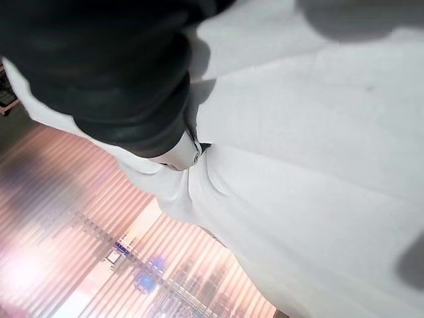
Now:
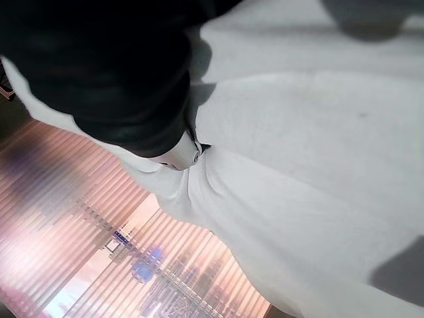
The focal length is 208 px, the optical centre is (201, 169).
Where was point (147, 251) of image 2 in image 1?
[149, 261]
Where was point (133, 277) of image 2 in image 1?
[135, 289]
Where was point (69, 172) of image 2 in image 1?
[67, 184]
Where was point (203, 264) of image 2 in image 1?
[206, 272]
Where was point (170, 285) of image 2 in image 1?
[174, 295]
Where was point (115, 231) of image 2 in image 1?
[116, 242]
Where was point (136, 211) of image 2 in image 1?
[136, 220]
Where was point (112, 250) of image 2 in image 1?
[113, 262]
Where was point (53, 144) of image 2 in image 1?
[50, 157]
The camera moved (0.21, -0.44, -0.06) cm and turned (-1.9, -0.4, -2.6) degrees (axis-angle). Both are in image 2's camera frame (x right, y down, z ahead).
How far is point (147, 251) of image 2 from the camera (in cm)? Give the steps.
Match in image 1: (149, 261)
Lens distortion: small
Without the rotation = (149, 261) rotated by (1.9, 0.4, 2.6) degrees = (147, 250)
Shift in y = 250 - 251 = -1 px, too small to triangulate
Depth ≈ 103.5 cm
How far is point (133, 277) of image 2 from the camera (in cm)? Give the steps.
Match in image 1: (135, 289)
Lens distortion: small
Without the rotation = (135, 289) rotated by (1.9, 0.4, 2.6) degrees = (133, 277)
Shift in x = 133 - 133 = 0 px, too small to triangulate
Depth ≈ 97.4 cm
